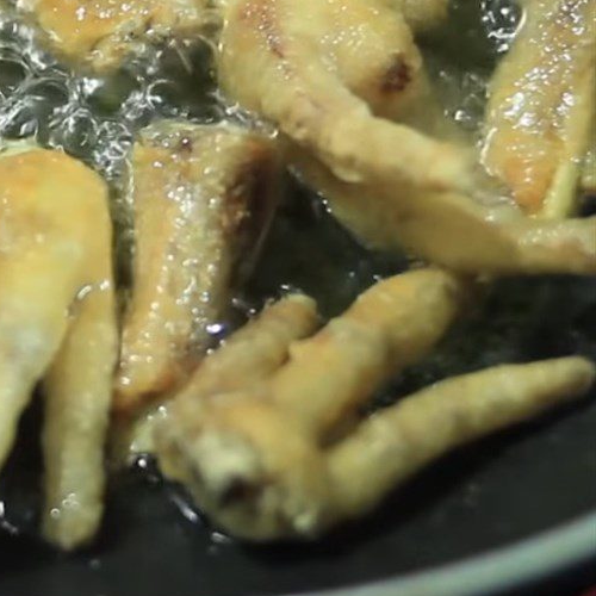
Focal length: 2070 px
Please tell me the depth of the golden brown chicken foot near <14, 351> as seen from the camera. Answer in millimeters. Reply in plain English.
=> I'd say 294 mm.
In the actual world, the golden brown chicken foot near <14, 351> is how far from the fried chicken feet near <188, 246>, in millimeters? Reply in plain English.
=> Roughly 36 mm in a straight line.
distance camera the fried chicken feet near <188, 246>
Answer in millimeters. Reply in plain English.
=> About 314 mm from the camera.
Estimate the camera's range to the spot at pixel <278, 534>. Answer in millimeters. Reply in plain English.
=> That's 284 mm.
Say the depth of the spot at pixel <558, 253>. Answer in millimeters. Reply in plain English.
=> Depth: 303 mm.
Please tell me the depth of the spot at pixel <35, 304> as seen from the camera. Answer in millimeters. Reply in plain English.
=> The camera is 299 mm from the spot at pixel <35, 304>.
camera to the spot at pixel <558, 545> distance pls
Answer in millimeters. Reply in plain English.
=> 274 mm.
